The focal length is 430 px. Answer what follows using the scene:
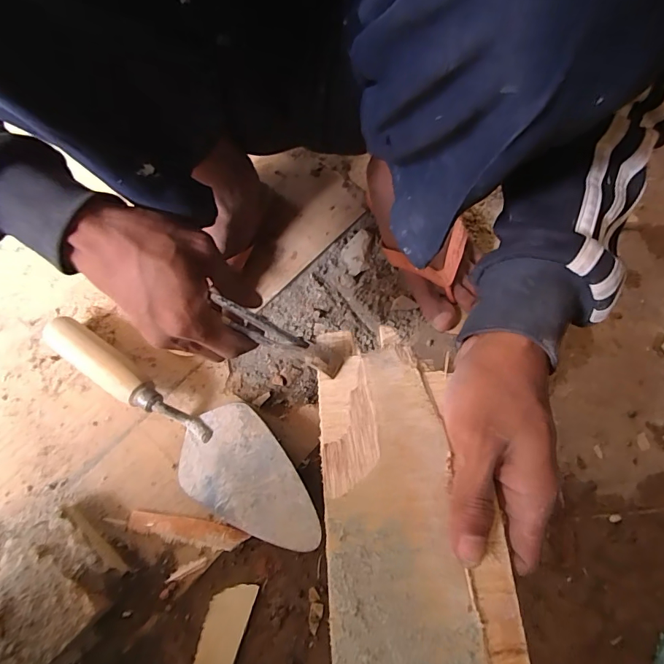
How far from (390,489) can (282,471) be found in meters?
0.17

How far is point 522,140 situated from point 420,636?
222mm

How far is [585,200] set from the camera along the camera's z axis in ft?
0.76

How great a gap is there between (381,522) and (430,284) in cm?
29.2

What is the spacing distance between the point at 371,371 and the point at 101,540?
0.963ft

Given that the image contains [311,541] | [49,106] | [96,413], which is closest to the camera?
[49,106]

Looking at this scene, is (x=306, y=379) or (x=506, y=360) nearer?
(x=506, y=360)

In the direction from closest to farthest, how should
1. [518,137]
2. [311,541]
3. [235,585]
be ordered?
[518,137] < [311,541] < [235,585]

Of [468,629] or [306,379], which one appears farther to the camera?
[306,379]

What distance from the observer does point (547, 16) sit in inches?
4.97

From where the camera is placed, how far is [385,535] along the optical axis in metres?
0.21

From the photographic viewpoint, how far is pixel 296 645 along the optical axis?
347 millimetres

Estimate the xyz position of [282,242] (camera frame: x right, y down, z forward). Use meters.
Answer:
(-0.055, -0.102, 0.501)

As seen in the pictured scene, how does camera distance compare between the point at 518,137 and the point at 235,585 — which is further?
the point at 235,585

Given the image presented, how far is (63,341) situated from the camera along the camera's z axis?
417 millimetres

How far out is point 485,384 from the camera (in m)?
0.20

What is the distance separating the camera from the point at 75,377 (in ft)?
1.46

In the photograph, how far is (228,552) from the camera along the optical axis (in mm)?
378

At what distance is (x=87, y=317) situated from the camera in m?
0.47

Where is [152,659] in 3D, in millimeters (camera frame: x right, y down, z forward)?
(-145, 266, 348)

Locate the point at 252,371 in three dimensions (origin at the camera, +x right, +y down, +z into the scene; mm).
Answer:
(-81, 42, 448)

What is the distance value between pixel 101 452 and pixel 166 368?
0.315 feet
